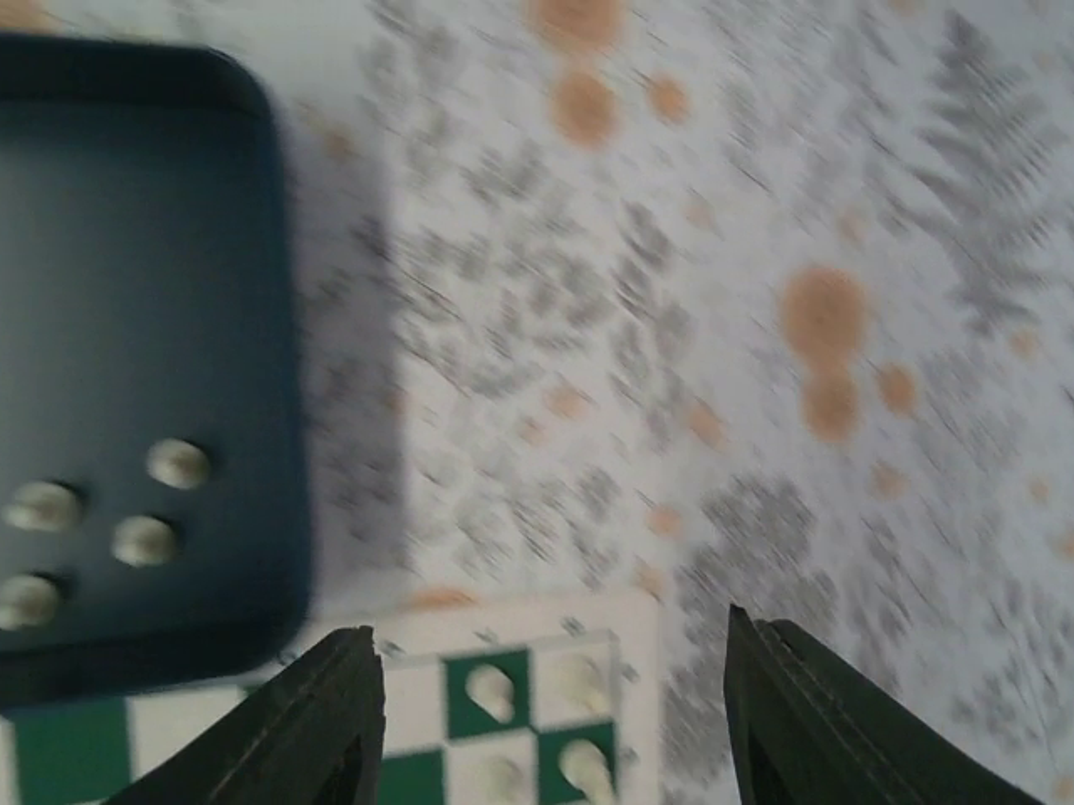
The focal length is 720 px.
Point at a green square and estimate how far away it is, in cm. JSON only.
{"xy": [470, 721], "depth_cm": 29.1}
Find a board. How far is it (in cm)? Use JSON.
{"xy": [56, 755], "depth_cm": 24.8}
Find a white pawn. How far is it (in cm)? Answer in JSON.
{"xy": [26, 599], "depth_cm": 23.5}
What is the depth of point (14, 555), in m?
0.240
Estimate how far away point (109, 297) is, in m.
0.245
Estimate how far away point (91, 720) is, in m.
0.251
